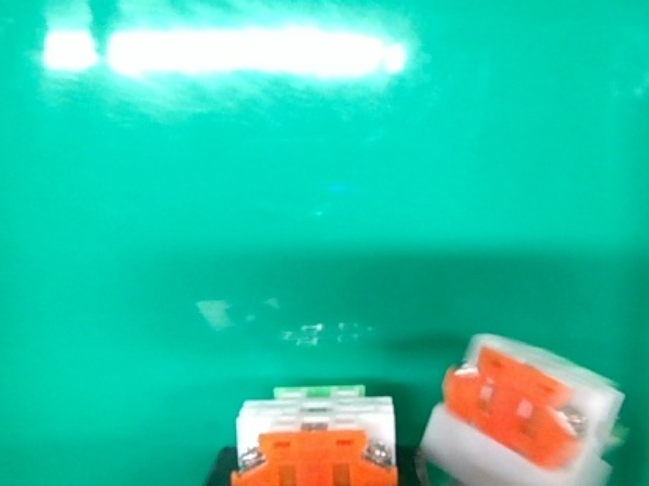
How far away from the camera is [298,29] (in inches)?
6.61

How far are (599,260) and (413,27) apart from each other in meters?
0.083

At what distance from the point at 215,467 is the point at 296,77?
104 mm

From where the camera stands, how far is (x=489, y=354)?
0.495ft

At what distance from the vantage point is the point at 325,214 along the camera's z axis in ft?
0.568

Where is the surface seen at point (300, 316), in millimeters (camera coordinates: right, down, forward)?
(-7, 22, 177)

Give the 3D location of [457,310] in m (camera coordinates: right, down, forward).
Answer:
(0.039, 0.020, 0.174)

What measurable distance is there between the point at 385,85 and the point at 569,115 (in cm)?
5.2

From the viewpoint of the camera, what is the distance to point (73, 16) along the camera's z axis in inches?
6.72

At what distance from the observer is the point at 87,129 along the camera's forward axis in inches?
6.85

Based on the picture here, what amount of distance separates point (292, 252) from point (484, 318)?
0.059 m

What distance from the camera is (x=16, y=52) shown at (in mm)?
173

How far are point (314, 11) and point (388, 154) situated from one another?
43 millimetres

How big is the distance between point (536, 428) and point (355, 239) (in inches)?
2.74

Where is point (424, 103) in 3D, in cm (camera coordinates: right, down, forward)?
(2.8, -3.8, 16.8)

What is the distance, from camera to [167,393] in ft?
0.596

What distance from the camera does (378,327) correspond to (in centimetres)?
17.6

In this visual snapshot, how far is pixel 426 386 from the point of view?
177mm
